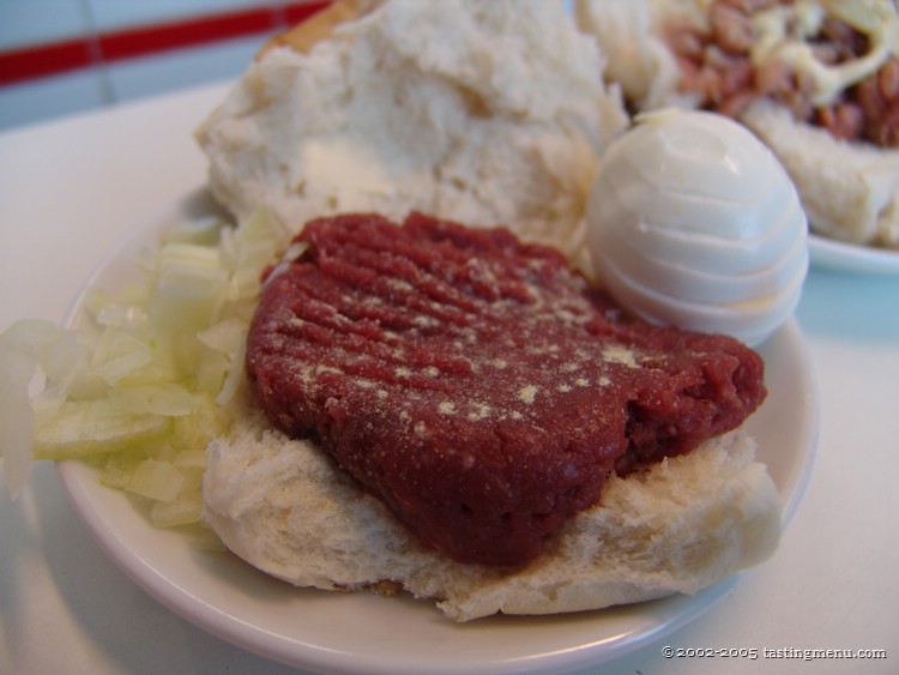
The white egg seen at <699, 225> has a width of 0.047 metres.
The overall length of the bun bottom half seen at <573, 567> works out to 0.103 metres.
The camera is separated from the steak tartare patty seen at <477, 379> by 0.202 metres.
